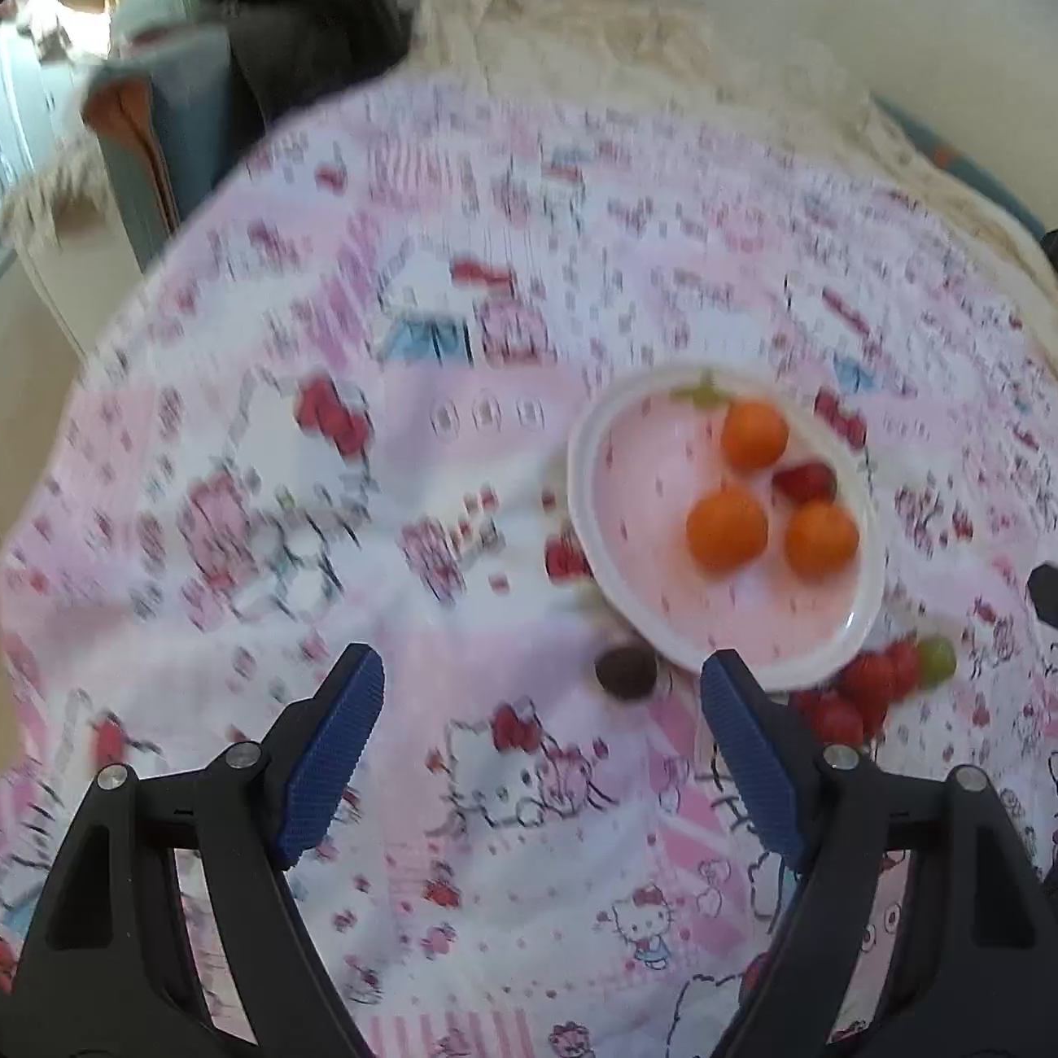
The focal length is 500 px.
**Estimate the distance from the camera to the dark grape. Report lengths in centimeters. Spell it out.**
twenty centimetres

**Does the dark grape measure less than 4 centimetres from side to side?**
yes

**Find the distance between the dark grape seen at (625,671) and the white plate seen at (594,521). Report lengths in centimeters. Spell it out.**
seven centimetres

